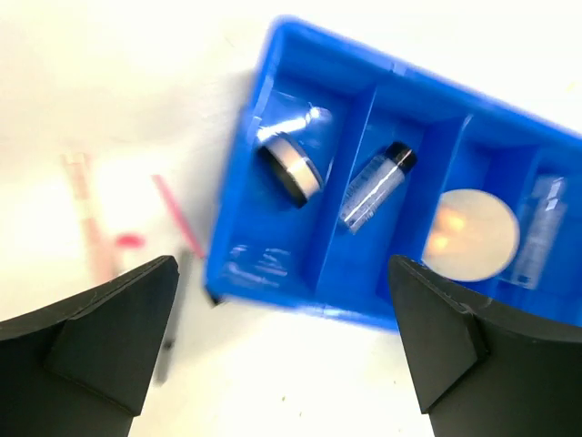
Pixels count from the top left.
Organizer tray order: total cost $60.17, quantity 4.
Operator: Is the black cap at pixel (401, 156) beyond where the jaws end up after a 0.3 m advance along their pointing direction? (Y/N)
Robot: N
Operator: In this wrist-cam shot, is the black cap at pixel (401, 156) on the left or the right side of the fingers?
Robot: right
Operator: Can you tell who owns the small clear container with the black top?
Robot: No, I can't tell who owns it from what I see.
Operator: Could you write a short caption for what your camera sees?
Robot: A blue compartmented tray holds small containers, with slender items lying on the pale surface beside it.
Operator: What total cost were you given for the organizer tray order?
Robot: The total cost is $60.17.
Operator: Which is closer to the gripper's fingertips, the tray at pixel (274, 274) or the black round compact at pixel (289, 169)?
Robot: black round compact
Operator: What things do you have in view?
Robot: I can see a blue divided tray, a round black and beige item, a small clear container with a black top, a round pale item, a clear slender item, several thin stick-like items, a small pinkish-red item and my dark gripper fingers.
